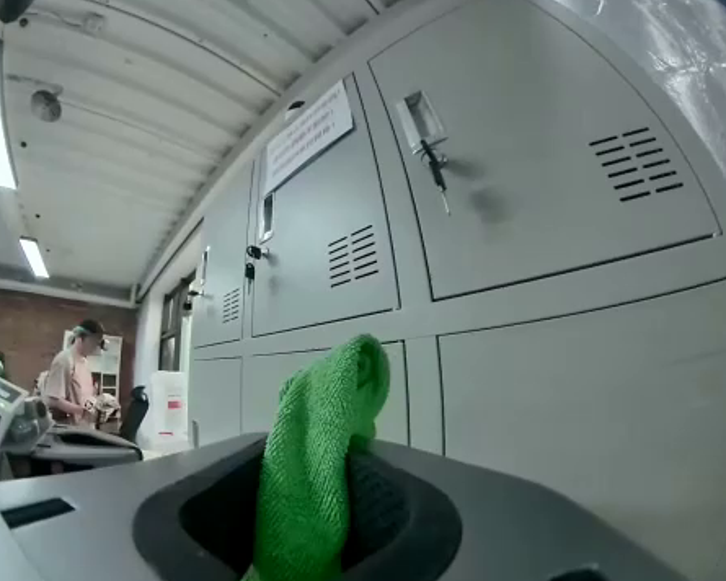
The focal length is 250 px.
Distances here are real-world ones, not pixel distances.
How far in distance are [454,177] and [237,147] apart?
178.6cm

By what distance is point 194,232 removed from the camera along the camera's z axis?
1956 millimetres

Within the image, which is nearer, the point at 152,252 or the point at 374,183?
the point at 374,183

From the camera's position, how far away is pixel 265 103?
130.5 cm

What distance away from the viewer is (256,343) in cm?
36.6

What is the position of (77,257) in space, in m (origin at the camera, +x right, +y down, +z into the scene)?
(-3.830, -0.594, 1.994)

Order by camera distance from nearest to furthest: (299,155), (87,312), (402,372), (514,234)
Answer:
1. (514,234)
2. (402,372)
3. (299,155)
4. (87,312)

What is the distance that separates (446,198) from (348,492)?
25.1cm

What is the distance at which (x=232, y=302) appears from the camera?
440 millimetres

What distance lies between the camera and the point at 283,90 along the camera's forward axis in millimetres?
1250

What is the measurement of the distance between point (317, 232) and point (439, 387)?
0.25 meters

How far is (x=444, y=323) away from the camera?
219 mm

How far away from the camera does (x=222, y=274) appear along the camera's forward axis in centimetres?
49.0

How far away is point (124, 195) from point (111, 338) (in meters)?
2.75

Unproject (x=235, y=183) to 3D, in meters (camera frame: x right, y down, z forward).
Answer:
(-0.312, -0.283, 0.553)

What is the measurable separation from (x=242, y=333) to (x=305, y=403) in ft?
1.21

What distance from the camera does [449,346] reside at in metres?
0.21

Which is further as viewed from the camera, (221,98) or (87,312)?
(87,312)

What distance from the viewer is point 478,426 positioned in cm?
18.1

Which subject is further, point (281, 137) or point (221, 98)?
point (221, 98)

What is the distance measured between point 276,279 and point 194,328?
0.36 meters

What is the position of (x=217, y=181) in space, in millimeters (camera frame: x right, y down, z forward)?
(-1027, -833, 1548)

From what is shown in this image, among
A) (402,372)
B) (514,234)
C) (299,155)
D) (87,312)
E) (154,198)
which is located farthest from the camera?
(87,312)
